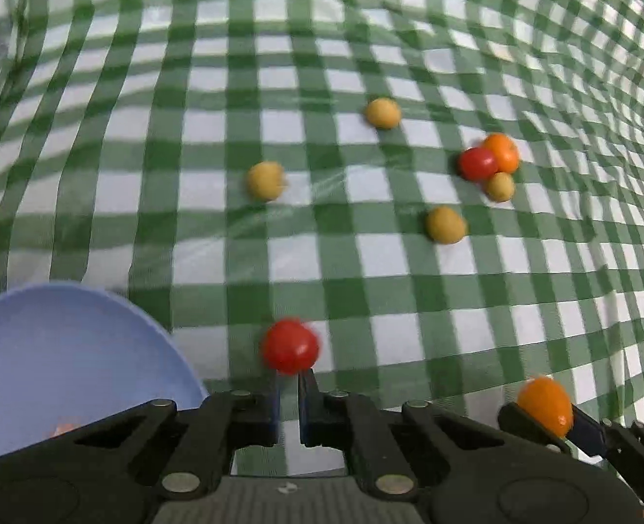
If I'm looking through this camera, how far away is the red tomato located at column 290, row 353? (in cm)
About 18 cm from the camera.
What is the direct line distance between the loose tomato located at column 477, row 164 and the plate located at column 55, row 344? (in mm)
Straight line: 332 mm.
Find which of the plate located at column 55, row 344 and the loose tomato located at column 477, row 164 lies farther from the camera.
It would be the loose tomato.
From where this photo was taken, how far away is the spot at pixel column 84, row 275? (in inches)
8 in.
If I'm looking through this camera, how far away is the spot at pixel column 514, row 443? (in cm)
Approximately 7 cm.
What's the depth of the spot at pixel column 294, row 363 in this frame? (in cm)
Close to 18 cm.
